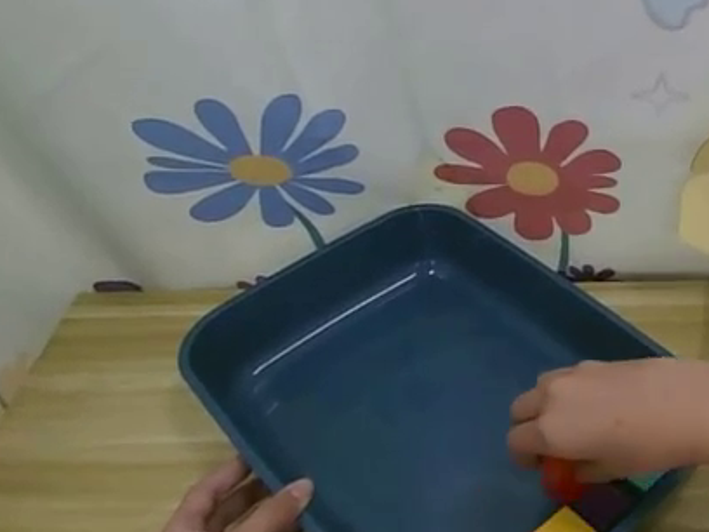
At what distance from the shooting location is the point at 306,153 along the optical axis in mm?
670

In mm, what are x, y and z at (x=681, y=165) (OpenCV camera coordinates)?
(238, -82, 602)

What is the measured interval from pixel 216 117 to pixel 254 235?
0.488 feet

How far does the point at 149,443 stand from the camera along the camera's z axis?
0.716 meters

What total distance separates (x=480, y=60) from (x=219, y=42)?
168 mm

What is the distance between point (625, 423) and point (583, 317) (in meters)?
0.212

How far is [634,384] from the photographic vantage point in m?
0.425

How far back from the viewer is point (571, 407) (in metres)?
0.441

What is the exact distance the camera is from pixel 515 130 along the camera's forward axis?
631 millimetres

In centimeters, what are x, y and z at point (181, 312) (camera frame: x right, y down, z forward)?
(-14.6, 4.5, 83.8)

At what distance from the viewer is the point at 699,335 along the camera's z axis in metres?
0.652

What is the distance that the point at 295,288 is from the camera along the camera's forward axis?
2.355 ft

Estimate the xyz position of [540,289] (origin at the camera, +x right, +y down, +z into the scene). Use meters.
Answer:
(0.140, 0.021, 0.654)

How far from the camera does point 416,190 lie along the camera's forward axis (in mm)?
716

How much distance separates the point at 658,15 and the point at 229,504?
0.444m

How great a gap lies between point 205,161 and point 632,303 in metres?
0.356

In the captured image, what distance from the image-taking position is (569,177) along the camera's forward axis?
0.655m
